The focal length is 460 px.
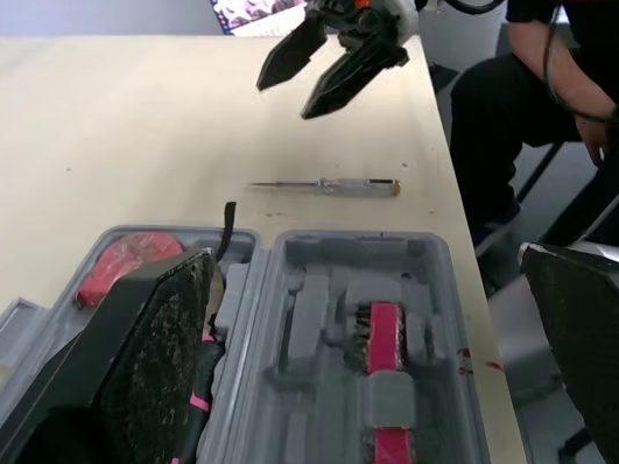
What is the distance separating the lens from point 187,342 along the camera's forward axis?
8.7 cm

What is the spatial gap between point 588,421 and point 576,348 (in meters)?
0.012

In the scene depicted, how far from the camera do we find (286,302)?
0.909ft

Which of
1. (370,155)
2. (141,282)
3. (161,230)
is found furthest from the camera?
(370,155)

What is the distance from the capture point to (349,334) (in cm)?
26.0

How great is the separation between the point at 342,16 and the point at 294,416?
0.259m

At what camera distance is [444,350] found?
24.5cm

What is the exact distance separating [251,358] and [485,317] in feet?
0.475

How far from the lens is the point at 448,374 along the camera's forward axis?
23.6 centimetres

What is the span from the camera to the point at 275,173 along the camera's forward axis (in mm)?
409

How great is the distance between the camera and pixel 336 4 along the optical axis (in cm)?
31.5

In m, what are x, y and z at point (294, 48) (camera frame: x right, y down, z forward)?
(-0.011, -0.139, 0.344)

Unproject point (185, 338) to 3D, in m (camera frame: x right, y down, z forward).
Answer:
(-0.023, 0.020, 0.086)

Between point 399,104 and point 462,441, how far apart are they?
0.371 metres

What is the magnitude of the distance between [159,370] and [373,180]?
1.088 feet

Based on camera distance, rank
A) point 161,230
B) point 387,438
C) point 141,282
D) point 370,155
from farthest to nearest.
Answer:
1. point 370,155
2. point 161,230
3. point 387,438
4. point 141,282

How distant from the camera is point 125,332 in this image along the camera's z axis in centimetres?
6.5

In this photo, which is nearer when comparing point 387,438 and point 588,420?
point 588,420

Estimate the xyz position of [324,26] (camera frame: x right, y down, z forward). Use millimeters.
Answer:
(12, -153, 335)

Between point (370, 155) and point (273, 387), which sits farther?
point (370, 155)

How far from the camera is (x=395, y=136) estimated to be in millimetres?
446

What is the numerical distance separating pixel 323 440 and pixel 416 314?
8.8 centimetres

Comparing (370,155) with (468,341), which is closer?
(468,341)
